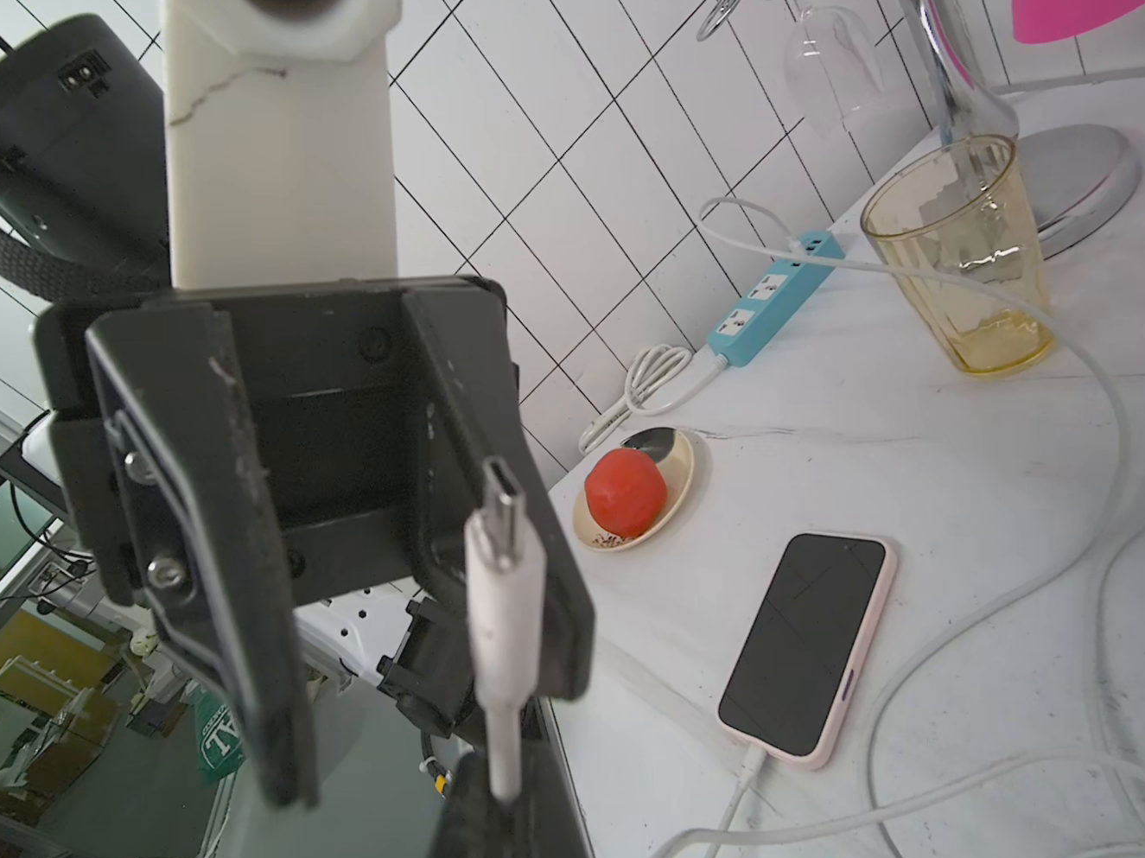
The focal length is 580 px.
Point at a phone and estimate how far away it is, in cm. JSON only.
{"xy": [784, 702], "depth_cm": 37.3}
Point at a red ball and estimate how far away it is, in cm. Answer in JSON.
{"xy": [623, 482], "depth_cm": 56.4}
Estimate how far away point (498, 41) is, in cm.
60.7
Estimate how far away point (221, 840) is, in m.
0.800
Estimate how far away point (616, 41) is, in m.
0.626
